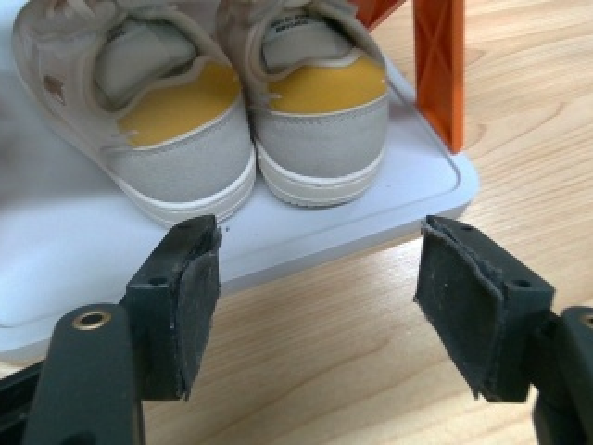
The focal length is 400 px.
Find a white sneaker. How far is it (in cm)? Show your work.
Location: (302, 50)
Edge pixels: (251, 112), (385, 67)
Span in pixels = sqrt((385 - 251)^2 + (112 - 67)^2) = 141 px
True span: about 5.5 cm
Distance from the camera = focal length * true span / span in pixels = 400 * 5.5 / 141 = 15.6 cm
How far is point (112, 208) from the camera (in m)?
0.188
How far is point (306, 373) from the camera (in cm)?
16.2
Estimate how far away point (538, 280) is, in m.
0.072
